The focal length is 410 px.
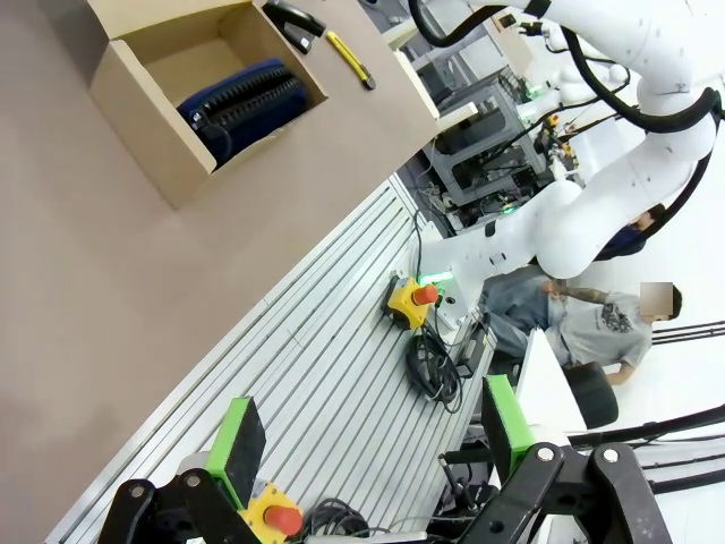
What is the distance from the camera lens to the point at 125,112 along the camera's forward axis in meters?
0.346

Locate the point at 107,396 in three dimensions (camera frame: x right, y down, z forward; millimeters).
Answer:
(-230, 106, 310)

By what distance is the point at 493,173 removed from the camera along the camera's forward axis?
7.974ft

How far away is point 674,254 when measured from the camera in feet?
8.364

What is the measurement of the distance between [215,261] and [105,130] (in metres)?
0.194

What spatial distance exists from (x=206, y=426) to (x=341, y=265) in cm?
38.6

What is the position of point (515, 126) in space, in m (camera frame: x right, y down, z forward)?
(0.862, -0.853, 2.096)

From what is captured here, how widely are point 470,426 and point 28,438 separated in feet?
3.022

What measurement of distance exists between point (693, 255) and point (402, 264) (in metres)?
2.880

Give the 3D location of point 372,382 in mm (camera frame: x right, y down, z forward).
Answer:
(18, 193, 746)

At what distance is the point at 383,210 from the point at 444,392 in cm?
41.7

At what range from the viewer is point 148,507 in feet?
0.266

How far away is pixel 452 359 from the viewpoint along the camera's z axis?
0.930m

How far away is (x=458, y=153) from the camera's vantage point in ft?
7.627

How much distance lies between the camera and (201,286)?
412 mm

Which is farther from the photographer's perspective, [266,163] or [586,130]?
[586,130]

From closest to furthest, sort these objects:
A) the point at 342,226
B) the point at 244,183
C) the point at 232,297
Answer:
the point at 232,297 < the point at 244,183 < the point at 342,226

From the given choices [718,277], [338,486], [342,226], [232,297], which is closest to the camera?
[232,297]

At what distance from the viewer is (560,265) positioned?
2.385 feet

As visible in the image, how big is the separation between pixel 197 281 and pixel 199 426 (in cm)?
21.2

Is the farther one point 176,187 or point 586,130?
point 586,130

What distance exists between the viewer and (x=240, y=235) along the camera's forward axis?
0.467 metres
